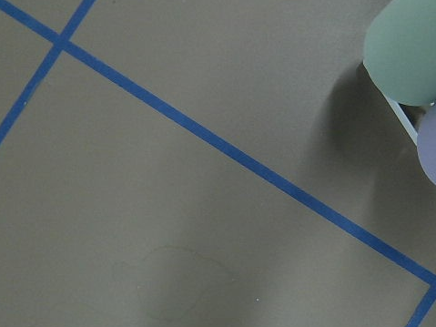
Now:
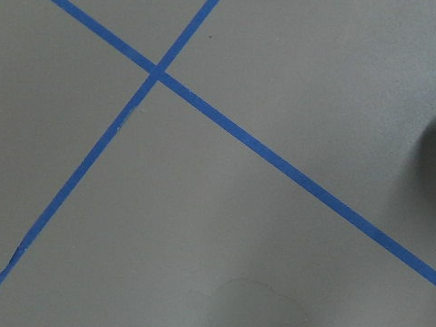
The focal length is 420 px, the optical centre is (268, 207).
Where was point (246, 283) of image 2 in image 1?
[171, 250]
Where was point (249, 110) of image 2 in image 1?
[161, 76]
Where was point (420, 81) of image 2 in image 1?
[327, 38]
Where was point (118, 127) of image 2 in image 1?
[25, 102]
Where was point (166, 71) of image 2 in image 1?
[70, 40]
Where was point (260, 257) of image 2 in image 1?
[183, 223]
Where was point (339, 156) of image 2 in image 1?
[254, 117]
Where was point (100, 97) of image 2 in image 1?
[3, 72]
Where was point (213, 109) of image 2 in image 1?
[123, 77]
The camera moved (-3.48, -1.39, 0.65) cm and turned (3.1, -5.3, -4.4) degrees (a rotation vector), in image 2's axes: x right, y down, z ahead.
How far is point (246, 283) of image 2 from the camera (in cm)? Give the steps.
Same point in image 1: (171, 250)
Lens distortion: small
With the camera's turn undone = (171, 250) rotated by (-3.1, 5.3, 4.4) degrees = (207, 266)
Disparity in x = 207 - 246 = -39 px
Pixels from centre = 207 - 268 = -61 px
Depth = (focal length × move right - pixels from centre × move ahead) / disparity = (420 × (-3.48) - (-61) × 0.65) / (-39) = (-1461.6 - (-39.65)) / (-39) = -1421.95 / (-39) = 36.5 cm
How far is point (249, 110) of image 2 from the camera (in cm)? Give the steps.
Same point in image 1: (161, 76)
Lens distortion: small
With the camera's turn undone = (161, 76) rotated by (-3.1, 5.3, 4.4) degrees = (212, 97)
Disparity in x = 212 - 249 = -37 px
Pixels from centre = 212 - 268 = -56 px
Depth = (focal length × move right - pixels from centre × move ahead) / disparity = (420 × (-3.48) - (-56) × 0.65) / (-37) = (-1461.6 - (-36.4)) / (-37) = -1425.2 / (-37) = 38.5 cm
